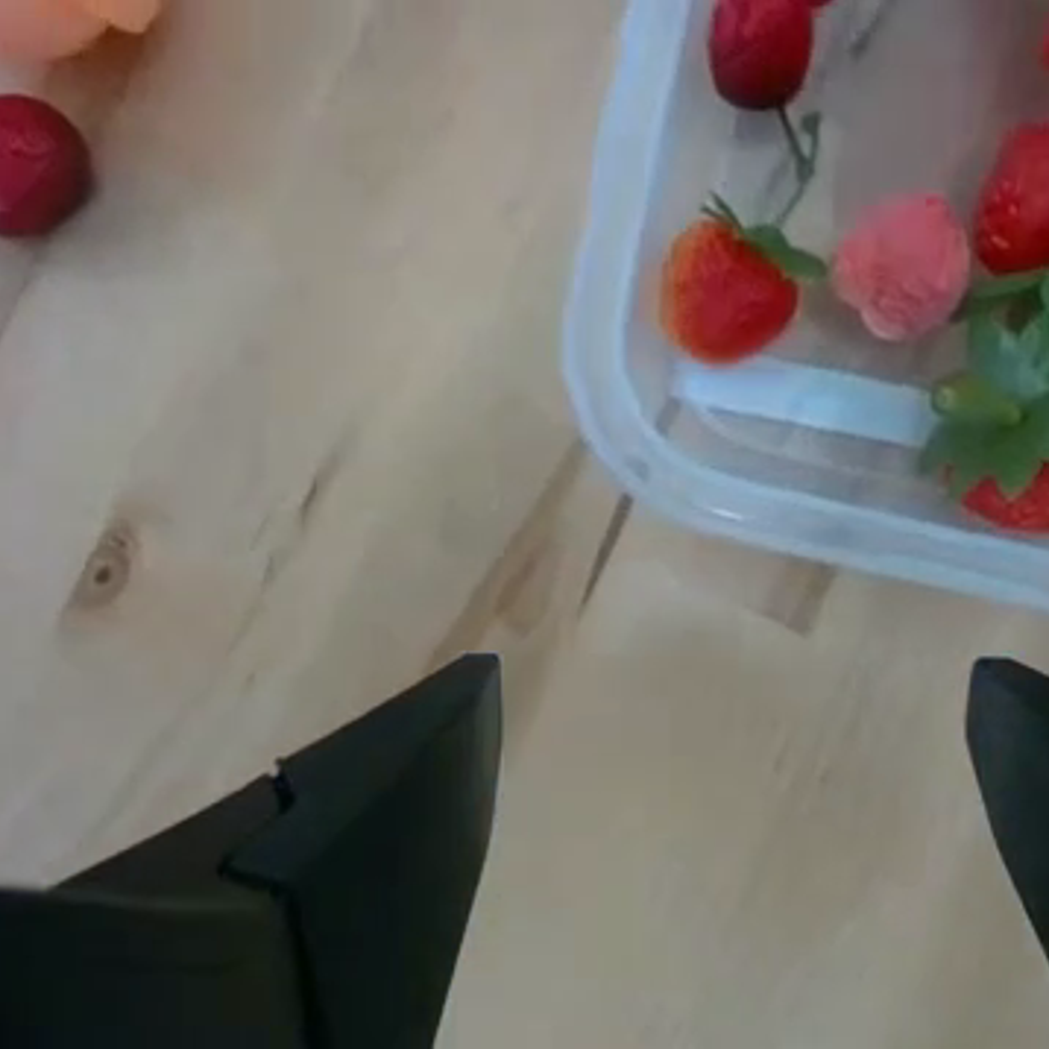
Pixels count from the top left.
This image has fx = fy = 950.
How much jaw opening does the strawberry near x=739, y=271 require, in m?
The width of the strawberry near x=739, y=271 is 0.026 m.
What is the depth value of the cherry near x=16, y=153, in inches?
Relative to the camera, the cherry near x=16, y=153 sits at a depth of 6.4 in.
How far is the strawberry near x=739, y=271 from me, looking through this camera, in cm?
The depth of the strawberry near x=739, y=271 is 17.4 cm.
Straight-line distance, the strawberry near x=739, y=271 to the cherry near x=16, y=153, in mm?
The actual distance between the strawberry near x=739, y=271 and the cherry near x=16, y=153 is close to 128 mm.
